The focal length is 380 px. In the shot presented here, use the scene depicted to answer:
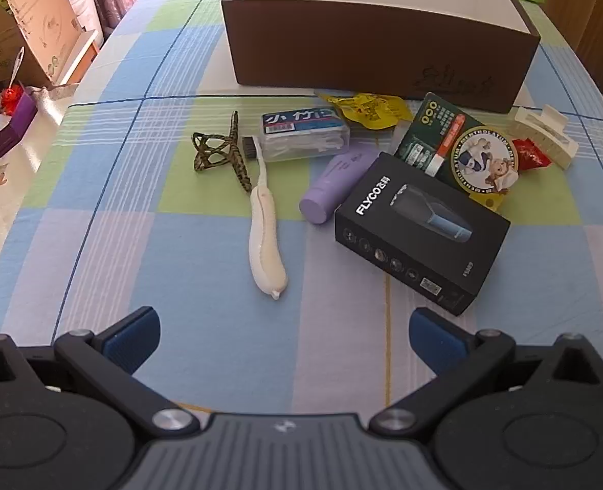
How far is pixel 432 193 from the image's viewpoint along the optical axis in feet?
0.988

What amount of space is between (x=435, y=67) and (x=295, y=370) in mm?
340

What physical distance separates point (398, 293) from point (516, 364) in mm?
226

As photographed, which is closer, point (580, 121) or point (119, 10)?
point (580, 121)

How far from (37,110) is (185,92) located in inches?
31.02

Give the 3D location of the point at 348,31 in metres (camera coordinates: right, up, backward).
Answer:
(0.051, 0.222, -0.353)

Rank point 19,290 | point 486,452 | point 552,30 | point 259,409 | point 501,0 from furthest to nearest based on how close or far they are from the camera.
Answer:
point 552,30 → point 501,0 → point 19,290 → point 259,409 → point 486,452

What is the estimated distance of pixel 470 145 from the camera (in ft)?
1.062

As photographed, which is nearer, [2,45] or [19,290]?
[19,290]

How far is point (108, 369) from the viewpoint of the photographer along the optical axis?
0.074 m

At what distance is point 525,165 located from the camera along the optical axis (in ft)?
1.132

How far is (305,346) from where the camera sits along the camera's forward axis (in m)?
0.292

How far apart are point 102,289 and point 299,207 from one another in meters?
0.202

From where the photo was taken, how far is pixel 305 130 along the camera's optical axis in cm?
34.7

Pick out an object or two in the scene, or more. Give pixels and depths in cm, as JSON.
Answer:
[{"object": "floss-pick case", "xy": [306, 132], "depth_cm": 34.7}, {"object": "brown open box", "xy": [375, 40], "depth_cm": 35.6}, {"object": "black FLYCO carton", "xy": [421, 235], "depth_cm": 28.2}, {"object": "purple tube", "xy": [337, 186], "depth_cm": 33.1}, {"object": "green card pack", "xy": [434, 132], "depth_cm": 33.5}, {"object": "cream brush", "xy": [265, 240], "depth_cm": 32.1}]

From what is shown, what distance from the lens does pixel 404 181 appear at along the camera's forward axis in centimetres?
30.8

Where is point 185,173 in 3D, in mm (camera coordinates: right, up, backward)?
(-121, 74, -380)

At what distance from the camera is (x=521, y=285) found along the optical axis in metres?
0.304
